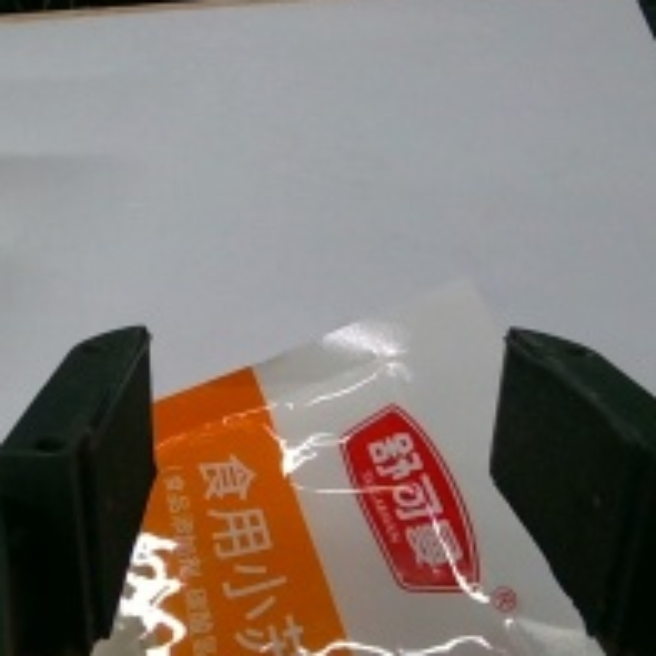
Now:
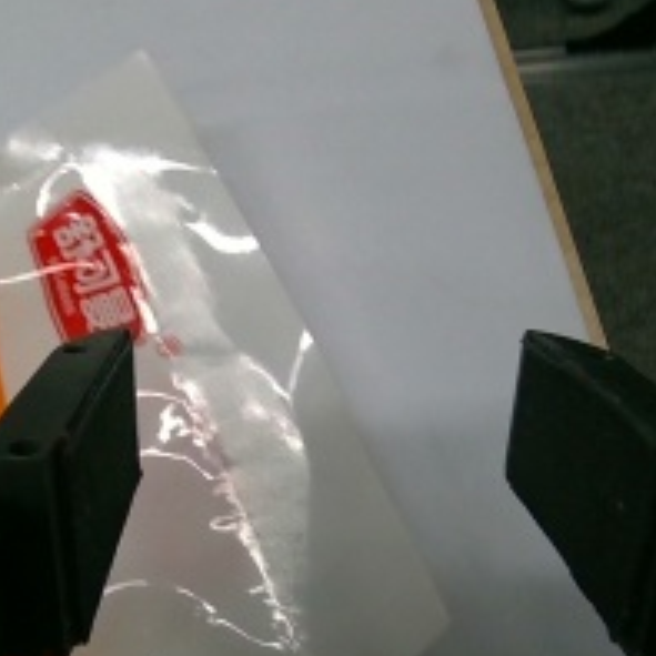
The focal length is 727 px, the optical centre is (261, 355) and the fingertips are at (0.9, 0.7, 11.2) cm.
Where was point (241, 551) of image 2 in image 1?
out of view
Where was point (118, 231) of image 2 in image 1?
[438, 458]
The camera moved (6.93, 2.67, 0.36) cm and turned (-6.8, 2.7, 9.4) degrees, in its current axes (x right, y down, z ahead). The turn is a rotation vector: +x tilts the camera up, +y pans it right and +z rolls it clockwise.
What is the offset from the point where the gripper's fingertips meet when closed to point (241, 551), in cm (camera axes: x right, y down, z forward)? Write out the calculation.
Same point in image 1: out of view, so can't triangulate
Depth by eye: about 13.2 cm
Right of the camera = (x - centre x) * depth / focal length = (241 - 261) * 13.2 / 727 = -0.4 cm
Down from the camera = (y - centre y) * depth / focal length = (551 - 355) * 13.2 / 727 = 3.6 cm
Offset = (right, down, depth) - fingertips = (-0.4, 3.6, 13.2) - (0.9, 0.7, 11.2) = (-1.3, 2.9, 2.0) cm
Between the fingers? no
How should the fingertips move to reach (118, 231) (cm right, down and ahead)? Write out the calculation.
Same point in image 1: (438, 458)
Lens distortion: small
With the camera's turn undone = (438, 458) rotated by (6.8, -2.7, -9.4) degrees = (408, 344)
Parallax in x = 408 - 118 = 290 px
Pixels from centre = 408 - 261 = 147 px
Depth = (focal length * move right - pixels from centre * move ahead) / parallax = (727 * 6.93 - 147 * 0.36) / 290 = (5038.11 - 52.92) / 290 = 4985.19 / 290 = 17.2 cm
Right of the camera = (x - centre x) * depth / focal length = (118 - 261) * 17.2 / 727 = -3.4 cm
Down from the camera = (y - centre y) * depth / focal length = (231 - 355) * 17.2 / 727 = -2.9 cm
Offset = (right, down, depth) - fingertips = (-3.4, -2.9, 17.2) - (0.9, 0.7, 11.2) = (-4.3, -3.6, 6.0) cm
Between the fingers? no
